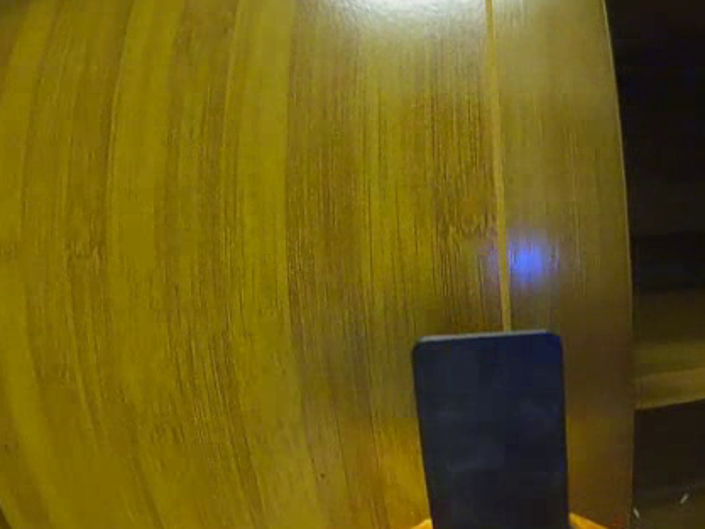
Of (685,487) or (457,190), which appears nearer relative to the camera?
(457,190)

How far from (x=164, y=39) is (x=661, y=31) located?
0.287 metres

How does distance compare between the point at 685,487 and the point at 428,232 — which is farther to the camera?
the point at 685,487

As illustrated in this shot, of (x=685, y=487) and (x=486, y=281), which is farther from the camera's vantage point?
(x=685, y=487)

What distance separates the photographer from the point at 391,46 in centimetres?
13.1

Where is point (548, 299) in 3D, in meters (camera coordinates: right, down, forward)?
(0.046, 0.010, 0.122)

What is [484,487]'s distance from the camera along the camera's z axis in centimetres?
9.9

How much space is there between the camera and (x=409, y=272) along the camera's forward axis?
130mm

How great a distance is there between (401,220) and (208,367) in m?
0.066

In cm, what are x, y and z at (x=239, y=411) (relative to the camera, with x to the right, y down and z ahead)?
(-3.2, 4.3, 13.7)

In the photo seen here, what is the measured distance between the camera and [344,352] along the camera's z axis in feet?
0.438

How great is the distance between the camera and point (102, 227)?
14.2 cm

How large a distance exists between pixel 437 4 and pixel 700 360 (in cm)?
15.0

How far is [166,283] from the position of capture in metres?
0.139

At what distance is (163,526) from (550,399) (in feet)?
0.404

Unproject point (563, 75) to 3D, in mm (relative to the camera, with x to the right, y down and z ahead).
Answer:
(50, -55, 120)

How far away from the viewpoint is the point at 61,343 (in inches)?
5.69

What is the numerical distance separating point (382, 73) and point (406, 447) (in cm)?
10.8

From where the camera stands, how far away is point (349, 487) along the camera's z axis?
13.3 cm

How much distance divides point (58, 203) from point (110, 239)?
0.081ft

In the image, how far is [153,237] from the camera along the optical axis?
0.459ft
